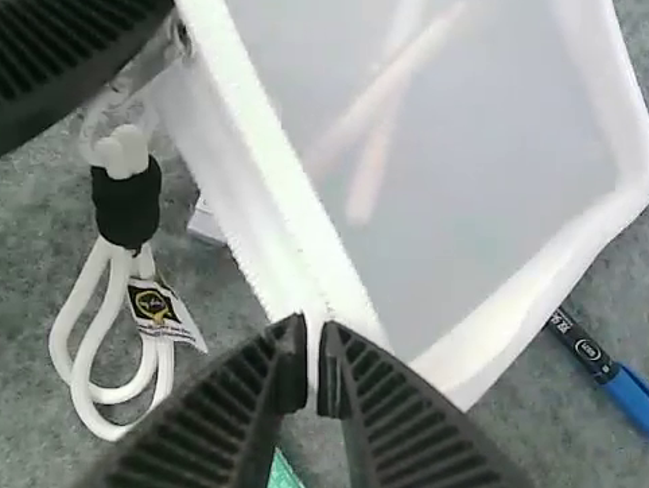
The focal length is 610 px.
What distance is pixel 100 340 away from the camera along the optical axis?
0.234m

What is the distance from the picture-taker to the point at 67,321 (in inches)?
9.21

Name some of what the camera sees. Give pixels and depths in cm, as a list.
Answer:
- pouch (454, 143): 21.5 cm

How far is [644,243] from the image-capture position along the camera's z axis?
26.6cm

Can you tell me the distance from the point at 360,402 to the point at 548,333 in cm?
17.1

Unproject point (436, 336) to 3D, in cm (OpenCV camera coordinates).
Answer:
(3.8, 3.1, 20.2)

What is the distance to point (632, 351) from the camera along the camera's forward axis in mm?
257

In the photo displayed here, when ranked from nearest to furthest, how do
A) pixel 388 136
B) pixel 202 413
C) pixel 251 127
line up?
pixel 202 413
pixel 251 127
pixel 388 136

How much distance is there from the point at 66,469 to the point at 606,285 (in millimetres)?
228

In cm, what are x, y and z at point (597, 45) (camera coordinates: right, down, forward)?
(11.7, -8.6, 25.6)

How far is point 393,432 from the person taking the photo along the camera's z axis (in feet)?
0.324

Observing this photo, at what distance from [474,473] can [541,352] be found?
178 millimetres

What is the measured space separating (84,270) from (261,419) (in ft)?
0.508

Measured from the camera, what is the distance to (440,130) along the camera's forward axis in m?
0.214

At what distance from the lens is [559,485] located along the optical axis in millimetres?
244

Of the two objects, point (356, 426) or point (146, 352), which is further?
point (146, 352)

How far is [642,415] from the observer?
0.248 meters
